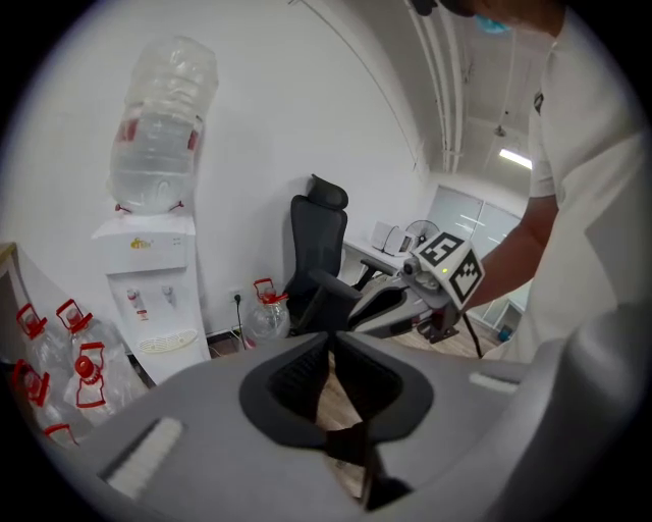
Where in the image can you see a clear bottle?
[163, 121]

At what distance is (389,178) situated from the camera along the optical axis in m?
1.305

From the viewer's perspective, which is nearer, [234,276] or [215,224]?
[215,224]

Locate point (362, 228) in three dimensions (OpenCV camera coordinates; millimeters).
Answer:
(290, -289, 1310)

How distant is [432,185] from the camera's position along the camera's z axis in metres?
2.086

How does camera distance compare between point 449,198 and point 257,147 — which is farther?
point 449,198

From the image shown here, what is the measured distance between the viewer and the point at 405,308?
0.173m

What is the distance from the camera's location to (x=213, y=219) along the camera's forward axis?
55.9 cm

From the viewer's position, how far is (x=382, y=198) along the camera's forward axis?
1344mm

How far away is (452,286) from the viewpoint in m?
0.151

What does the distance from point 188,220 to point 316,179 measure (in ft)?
2.066

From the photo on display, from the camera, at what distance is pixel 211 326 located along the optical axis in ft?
2.394

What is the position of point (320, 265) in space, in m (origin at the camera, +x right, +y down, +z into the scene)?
(-0.053, 0.023, 0.950)

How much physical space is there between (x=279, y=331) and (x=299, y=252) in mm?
429

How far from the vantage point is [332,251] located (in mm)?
987

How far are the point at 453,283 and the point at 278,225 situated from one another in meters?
0.804

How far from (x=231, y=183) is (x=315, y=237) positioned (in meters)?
0.500

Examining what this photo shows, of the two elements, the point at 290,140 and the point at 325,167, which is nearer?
the point at 290,140
